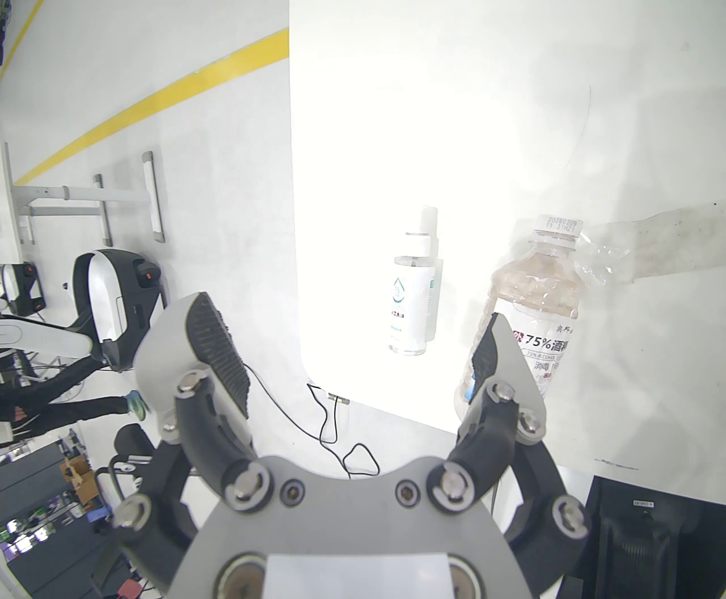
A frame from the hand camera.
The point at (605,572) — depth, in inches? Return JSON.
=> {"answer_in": 20.1}
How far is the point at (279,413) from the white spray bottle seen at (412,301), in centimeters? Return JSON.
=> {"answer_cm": 132.8}
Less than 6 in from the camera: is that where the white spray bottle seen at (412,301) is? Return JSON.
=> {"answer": false}
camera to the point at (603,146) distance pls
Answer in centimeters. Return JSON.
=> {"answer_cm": 18.9}
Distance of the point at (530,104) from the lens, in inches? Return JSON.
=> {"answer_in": 8.0}
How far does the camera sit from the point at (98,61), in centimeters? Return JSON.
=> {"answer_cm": 149.5}
